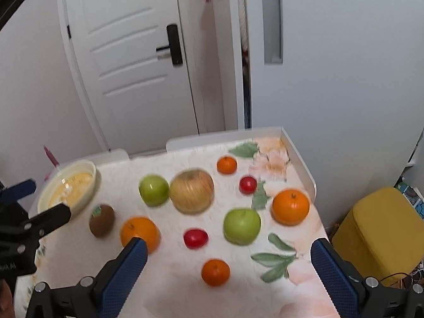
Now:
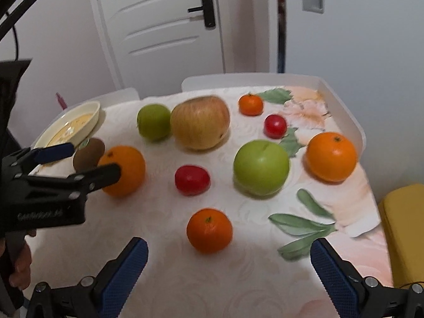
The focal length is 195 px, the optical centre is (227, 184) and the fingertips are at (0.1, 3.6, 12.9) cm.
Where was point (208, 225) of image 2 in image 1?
[216, 270]
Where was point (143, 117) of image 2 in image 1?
[146, 188]
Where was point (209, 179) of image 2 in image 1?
[207, 236]
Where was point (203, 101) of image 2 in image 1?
[194, 178]
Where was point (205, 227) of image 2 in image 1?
[213, 271]
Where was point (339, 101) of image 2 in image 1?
[296, 153]
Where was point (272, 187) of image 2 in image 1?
[251, 237]
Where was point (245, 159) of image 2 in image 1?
[231, 223]
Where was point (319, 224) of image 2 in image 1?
[285, 256]
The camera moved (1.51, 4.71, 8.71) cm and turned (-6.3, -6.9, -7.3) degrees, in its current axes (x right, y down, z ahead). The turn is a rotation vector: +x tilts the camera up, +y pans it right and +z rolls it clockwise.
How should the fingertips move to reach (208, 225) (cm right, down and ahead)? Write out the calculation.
In image 1: (216, 270)
Lens distortion: too large to triangulate
Depth ≈ 13.9 cm
Right of the camera = (x − centre x) × depth / focal length = (208 − 227) × 13.9 / 195 = -1.4 cm
Down from the camera = (y − centre y) × depth / focal length = (225 − 184) × 13.9 / 195 = 2.9 cm
From the fingertips = (right, down, depth) − fingertips = (-1.4, 2.9, 13.9) − (0.1, 3.6, 12.9) = (-1.5, -0.7, 1.0) cm
If I closed now, would that point be between the fingertips? maybe
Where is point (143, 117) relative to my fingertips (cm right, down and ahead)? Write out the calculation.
In image 1: (146, 188)
Lens distortion: too large to triangulate
Depth ≈ 23.0 cm
Right of the camera ≈ -11.1 cm
Down from the camera ≈ -8.9 cm
From the fingertips = (right, down, depth) − fingertips = (-11.1, -8.9, 23.0) − (0.1, 3.6, 12.9) = (-11.2, -12.5, 10.1) cm
If I closed now, would that point be between the fingertips? no
